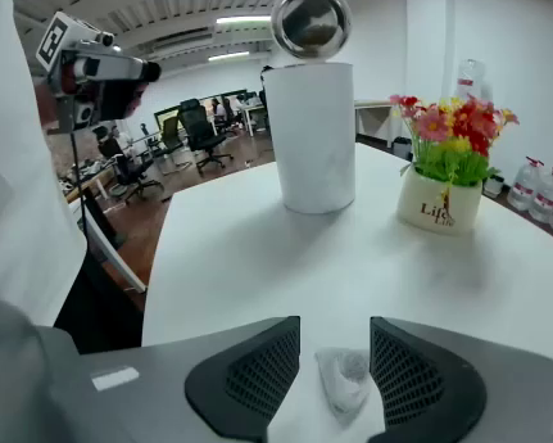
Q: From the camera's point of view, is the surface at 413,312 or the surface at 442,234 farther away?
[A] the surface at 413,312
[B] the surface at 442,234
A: [B]
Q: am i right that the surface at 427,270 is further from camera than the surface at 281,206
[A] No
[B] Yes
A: [A]
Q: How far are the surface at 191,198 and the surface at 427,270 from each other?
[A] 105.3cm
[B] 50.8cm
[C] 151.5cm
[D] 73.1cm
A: [B]
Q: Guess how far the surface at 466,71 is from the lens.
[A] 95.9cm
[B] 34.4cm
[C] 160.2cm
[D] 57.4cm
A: [A]
